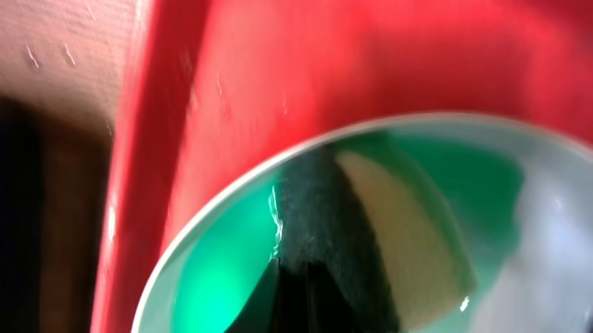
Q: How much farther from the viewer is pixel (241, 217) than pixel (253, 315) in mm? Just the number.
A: 36
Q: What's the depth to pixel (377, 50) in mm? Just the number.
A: 90
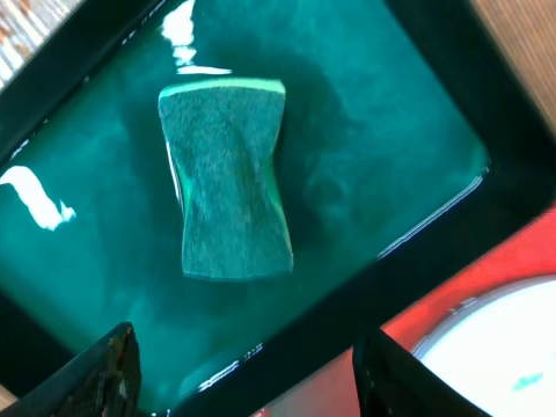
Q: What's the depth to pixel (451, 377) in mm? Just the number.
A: 235
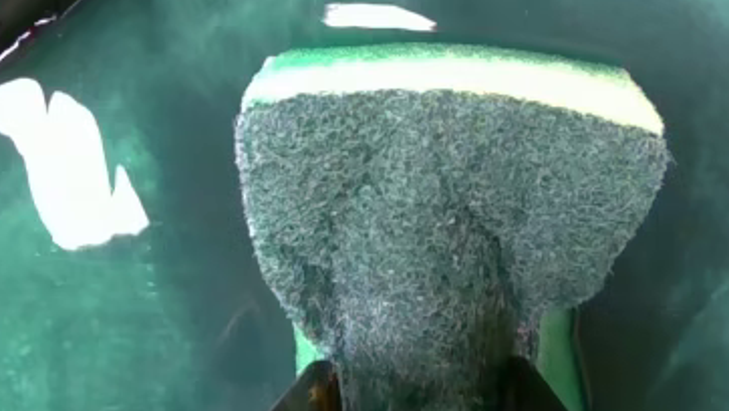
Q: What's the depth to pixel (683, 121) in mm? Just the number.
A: 103
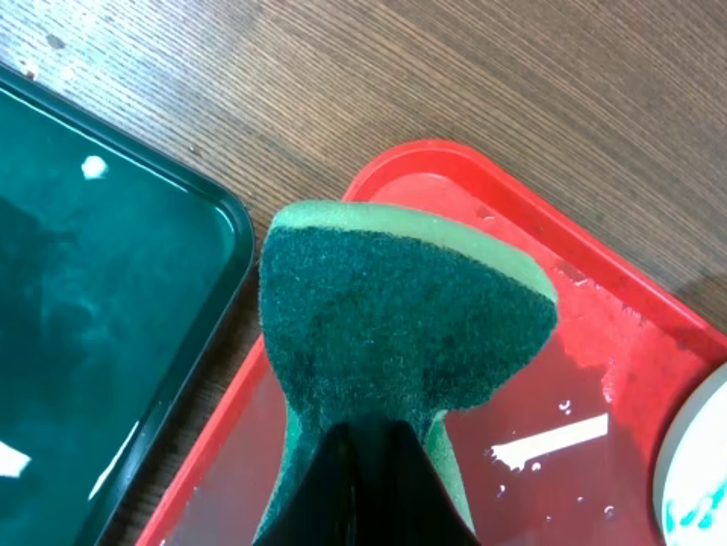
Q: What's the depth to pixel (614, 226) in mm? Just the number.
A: 277
